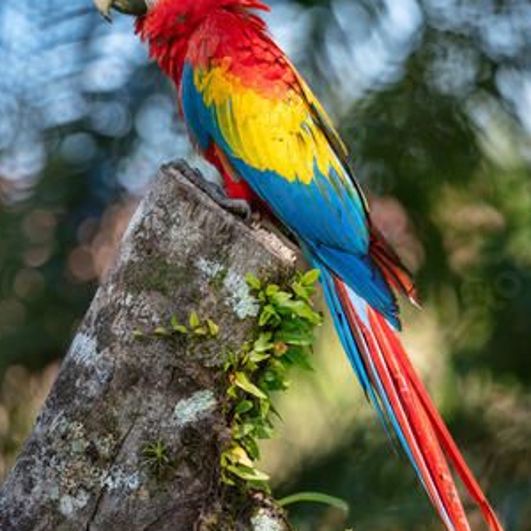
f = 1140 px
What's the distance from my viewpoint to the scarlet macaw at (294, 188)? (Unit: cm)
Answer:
120.7 cm
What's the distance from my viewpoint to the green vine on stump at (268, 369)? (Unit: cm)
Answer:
100.1 cm
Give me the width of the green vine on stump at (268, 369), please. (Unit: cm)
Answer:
7.4 cm
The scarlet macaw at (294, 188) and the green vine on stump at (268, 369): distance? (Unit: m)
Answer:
0.270 m
